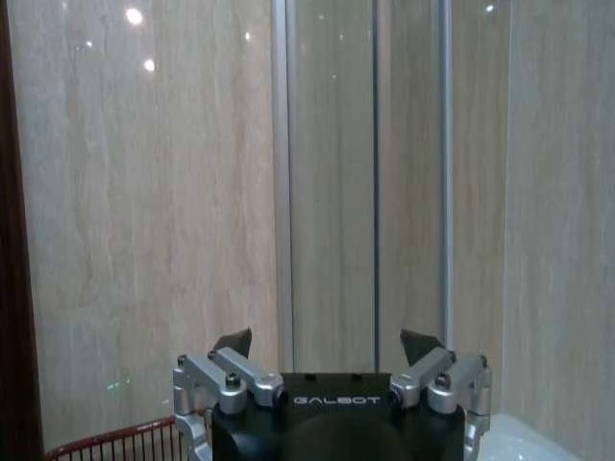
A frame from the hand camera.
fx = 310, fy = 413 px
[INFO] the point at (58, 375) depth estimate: 26 inches.
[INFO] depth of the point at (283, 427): 5 inches.
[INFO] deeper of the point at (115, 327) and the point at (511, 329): The point at (511, 329).
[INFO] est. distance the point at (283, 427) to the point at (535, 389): 48 inches.
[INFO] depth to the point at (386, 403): 5 inches.
